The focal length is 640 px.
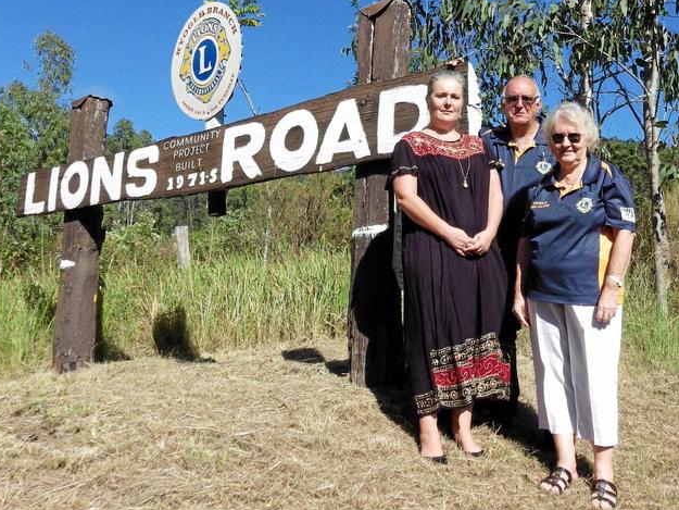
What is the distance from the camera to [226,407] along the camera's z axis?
3.19 meters

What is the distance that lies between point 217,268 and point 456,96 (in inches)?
160

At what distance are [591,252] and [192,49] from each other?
3.39 meters

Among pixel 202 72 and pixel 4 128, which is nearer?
pixel 202 72

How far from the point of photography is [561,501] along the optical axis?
2.38 metres

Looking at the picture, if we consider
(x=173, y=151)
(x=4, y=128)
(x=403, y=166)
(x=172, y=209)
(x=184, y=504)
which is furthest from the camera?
(x=172, y=209)

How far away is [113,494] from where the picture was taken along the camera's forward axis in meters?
2.35

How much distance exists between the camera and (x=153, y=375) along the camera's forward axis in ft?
13.0

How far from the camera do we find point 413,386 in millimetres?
2772

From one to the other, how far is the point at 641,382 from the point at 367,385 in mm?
1900

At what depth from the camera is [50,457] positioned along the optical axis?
2631mm

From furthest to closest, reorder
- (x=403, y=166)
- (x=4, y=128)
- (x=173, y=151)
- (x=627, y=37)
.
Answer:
(x=4, y=128) → (x=627, y=37) → (x=173, y=151) → (x=403, y=166)

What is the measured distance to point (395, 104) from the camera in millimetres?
3319

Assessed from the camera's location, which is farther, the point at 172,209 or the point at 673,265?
the point at 172,209

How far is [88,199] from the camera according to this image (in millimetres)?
4915

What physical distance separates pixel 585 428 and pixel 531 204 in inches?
34.8

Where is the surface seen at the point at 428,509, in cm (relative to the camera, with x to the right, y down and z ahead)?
(31, 89, 226)

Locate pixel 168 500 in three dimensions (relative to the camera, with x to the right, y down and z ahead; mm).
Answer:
(-606, 873, 2290)

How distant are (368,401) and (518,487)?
921 millimetres

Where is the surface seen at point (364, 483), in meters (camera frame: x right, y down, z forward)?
(0.09, 0.86, 2.44)

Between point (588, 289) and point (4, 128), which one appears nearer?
point (588, 289)

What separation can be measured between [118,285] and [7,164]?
42.7ft

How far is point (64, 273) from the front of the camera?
16.7ft
